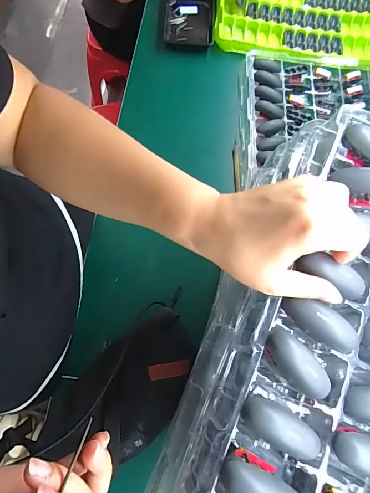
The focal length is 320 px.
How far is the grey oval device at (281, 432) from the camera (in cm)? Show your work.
Edges: (244, 403), (319, 453)
Real span ~ 6.6 cm
Span in the image = sqrt((319 - 244)**2 + (453 - 403)**2) = 90 px
Distance = focal length * real span / span in the image = 320 * 6.6 / 90 = 23.5 cm
